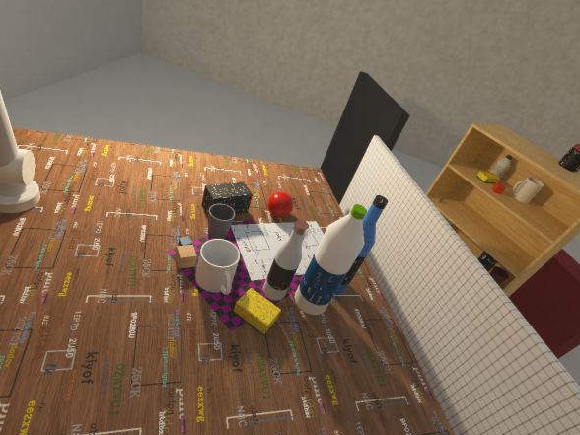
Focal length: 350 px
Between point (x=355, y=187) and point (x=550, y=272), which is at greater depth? Of point (x=355, y=187) and point (x=550, y=272), the more remote from the camera is point (x=550, y=272).
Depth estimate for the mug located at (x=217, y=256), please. From the lens, the mug located at (x=217, y=256) is about 89.0 centimetres away.
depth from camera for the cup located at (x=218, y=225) The camera sees the cup located at (x=218, y=225) at a depth of 91.7 centimetres.
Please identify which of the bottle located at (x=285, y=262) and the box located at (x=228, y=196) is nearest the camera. Of the bottle located at (x=285, y=262) and the box located at (x=228, y=196), the camera is closer to the bottle.
